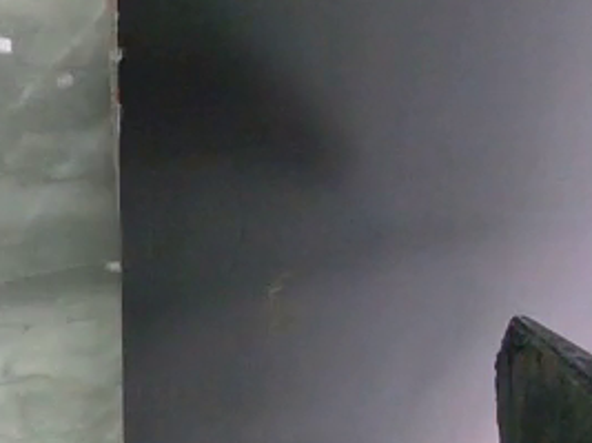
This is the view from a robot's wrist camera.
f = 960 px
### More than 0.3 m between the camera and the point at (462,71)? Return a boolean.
false

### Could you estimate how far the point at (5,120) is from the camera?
around 0.146 m

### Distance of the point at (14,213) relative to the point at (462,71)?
around 0.080 m

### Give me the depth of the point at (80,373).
around 0.175 m

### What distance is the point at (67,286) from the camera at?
around 0.165 m

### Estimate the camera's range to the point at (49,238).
around 0.159 m

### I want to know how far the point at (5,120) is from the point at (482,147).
around 0.085 m

